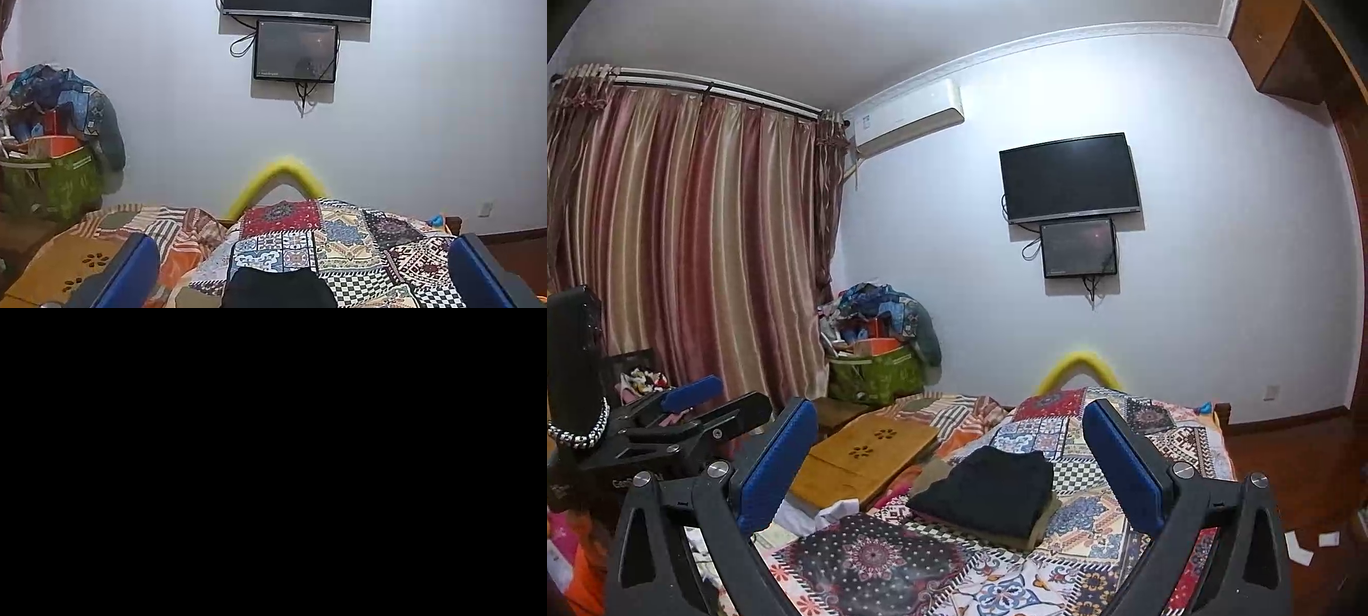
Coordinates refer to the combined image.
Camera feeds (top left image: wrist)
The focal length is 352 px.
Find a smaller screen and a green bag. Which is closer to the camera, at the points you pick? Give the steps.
Smaller screen: pixel (295, 51), depth: about 164.5 cm
Green bag: pixel (49, 177), depth: about 127.8 cm
Comparison: 127.8 < 164.5
Closer: green bag
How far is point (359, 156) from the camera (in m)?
1.836
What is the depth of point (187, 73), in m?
1.688
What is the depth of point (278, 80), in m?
1.687
